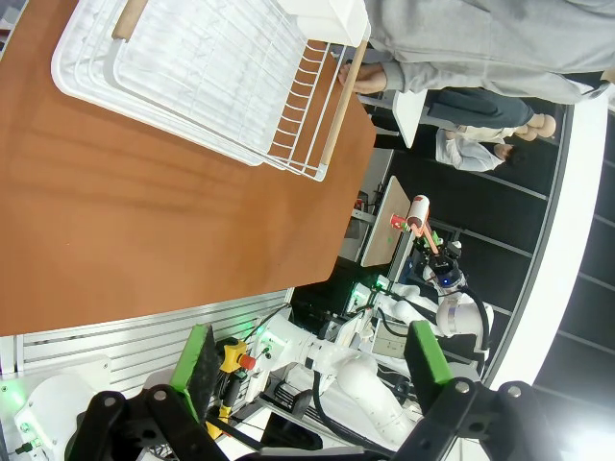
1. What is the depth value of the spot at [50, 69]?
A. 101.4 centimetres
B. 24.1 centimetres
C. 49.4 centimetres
B
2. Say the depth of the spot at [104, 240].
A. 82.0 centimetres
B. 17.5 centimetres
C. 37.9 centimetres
C
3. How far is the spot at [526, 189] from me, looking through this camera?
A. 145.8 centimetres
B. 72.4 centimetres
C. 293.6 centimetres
C
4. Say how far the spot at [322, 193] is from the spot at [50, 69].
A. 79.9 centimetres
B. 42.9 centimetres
A
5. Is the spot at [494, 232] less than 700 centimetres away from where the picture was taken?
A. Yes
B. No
A
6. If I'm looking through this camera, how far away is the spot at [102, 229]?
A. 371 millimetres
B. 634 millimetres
A
